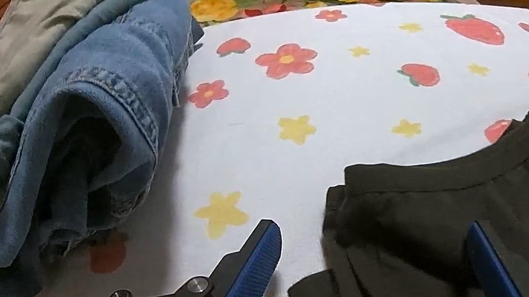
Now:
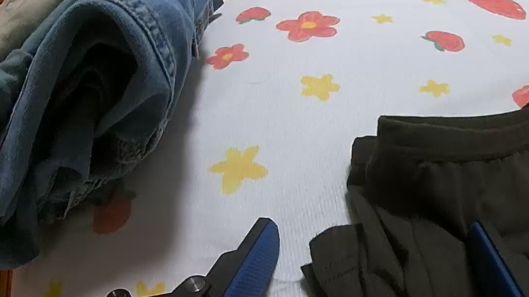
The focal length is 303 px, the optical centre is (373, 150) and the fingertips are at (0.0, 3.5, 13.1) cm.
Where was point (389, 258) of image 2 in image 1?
out of view
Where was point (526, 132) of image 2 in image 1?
[496, 162]
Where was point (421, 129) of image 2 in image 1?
[391, 172]
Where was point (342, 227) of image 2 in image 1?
[315, 274]
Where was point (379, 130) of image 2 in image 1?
[350, 178]
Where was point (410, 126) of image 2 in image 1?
[380, 171]
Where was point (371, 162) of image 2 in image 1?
[343, 207]
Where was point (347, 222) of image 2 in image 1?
[321, 266]
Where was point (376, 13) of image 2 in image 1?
[353, 45]
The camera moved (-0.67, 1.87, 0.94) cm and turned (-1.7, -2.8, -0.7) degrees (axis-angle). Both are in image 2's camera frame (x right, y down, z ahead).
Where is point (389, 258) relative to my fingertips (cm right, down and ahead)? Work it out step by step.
Match in image 1: out of view, so can't triangulate
Estimated depth ≈ 10.2 cm
Right of the camera ≈ 0.6 cm
Down from the camera ≈ 3.8 cm
From the fingertips = (right, down, depth) - fingertips = (0.6, 3.8, 10.2) - (0.0, 3.5, 13.1) = (0.6, 0.3, -2.9) cm
Would the fingertips close on that exact spot? maybe
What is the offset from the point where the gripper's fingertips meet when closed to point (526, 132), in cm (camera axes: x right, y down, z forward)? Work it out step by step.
Match in image 1: (496, 162)
Lens distortion: too large to triangulate
Estimated depth ≈ 13.4 cm
Right of the camera ≈ 7.5 cm
Down from the camera ≈ -0.9 cm
From the fingertips = (right, down, depth) - fingertips = (7.5, -0.9, 13.4) - (0.0, 3.5, 13.1) = (7.5, -4.4, 0.3) cm
Would the fingertips close on that exact spot? no
